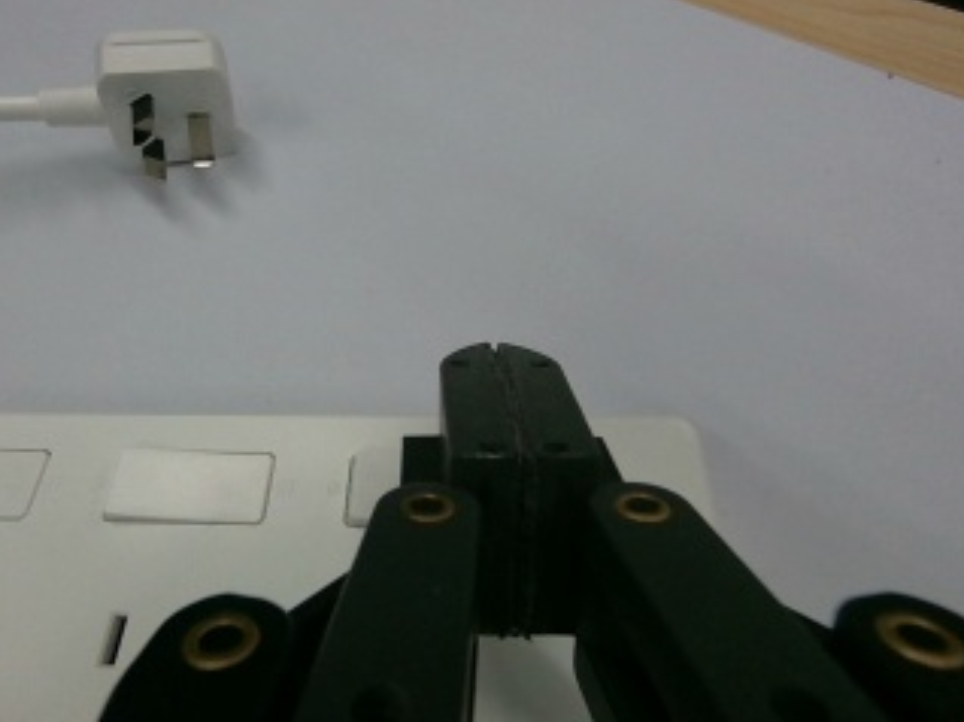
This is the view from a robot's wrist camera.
Operator: Give your best guess for how wide the plug at <162, 68> is.
A. 112 mm B. 35 mm C. 63 mm D. 201 mm
Robot: B. 35 mm
Operator: distance camera the plug at <162, 68>
A. 377 mm B. 178 mm C. 799 mm D. 84 mm
Robot: B. 178 mm
Operator: Find the distance between the power strip and the camera.
A. 115 mm B. 64 mm C. 207 mm
Robot: A. 115 mm
